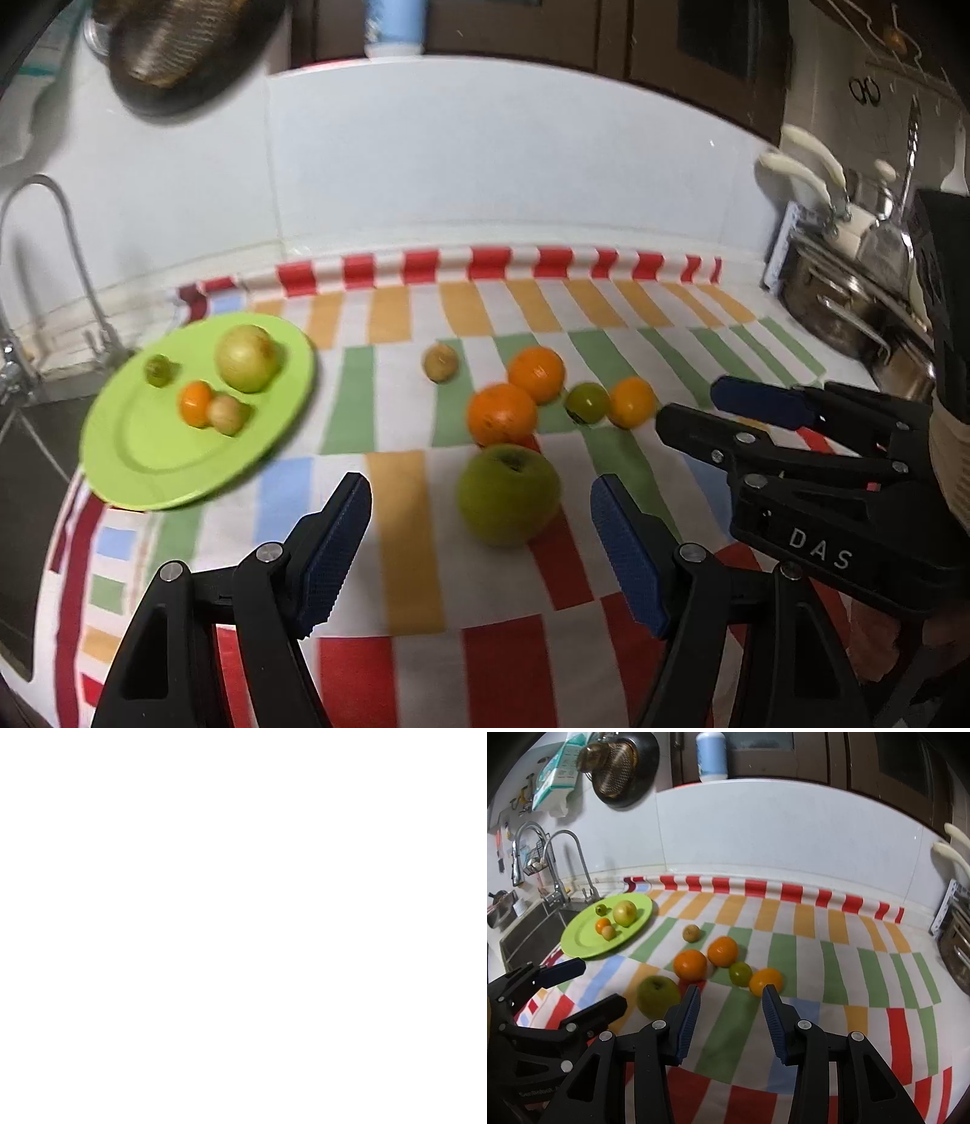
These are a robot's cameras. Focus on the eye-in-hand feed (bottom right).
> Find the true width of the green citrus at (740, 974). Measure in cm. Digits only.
2.8
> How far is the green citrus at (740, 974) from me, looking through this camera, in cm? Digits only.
20.7
